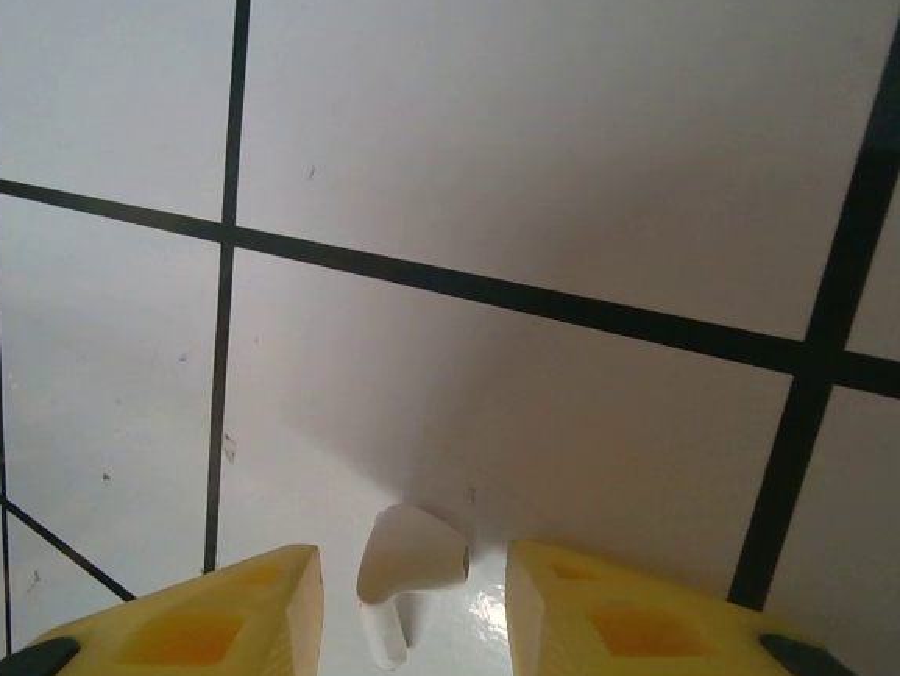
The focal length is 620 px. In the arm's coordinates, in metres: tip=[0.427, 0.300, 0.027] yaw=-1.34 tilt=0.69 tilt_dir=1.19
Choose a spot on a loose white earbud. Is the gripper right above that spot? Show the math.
Loose white earbud: pixel (406, 567)
Where the gripper would land: (431, 562)
Error right in the picture ≈ -0.004 m
Error up in the picture ≈ -0.001 m
Picture right, in the arm's axes = (cos(yaw), sin(yaw)) = (cos(-1.34), sin(-1.34)) = (0.229, -0.973)
Picture up, in the arm's axes = (-sin(yaw), cos(yaw)) = (0.973, 0.229)
Move = error right * picture right + error up * picture up = -0.004 * (0.229, -0.973) + (-0.001) * (0.973, 0.229) = (-0.002, 0.004) m
Goal = tip + move = (0.427, 0.300) + (-0.002, 0.004) = (0.425, 0.304) m
Distance to move = sqrt((-0.002)^2 + 0.004^2) = 0.004 m
Lined up (within 0.02 m)? 0.004 < 0.02, so yes
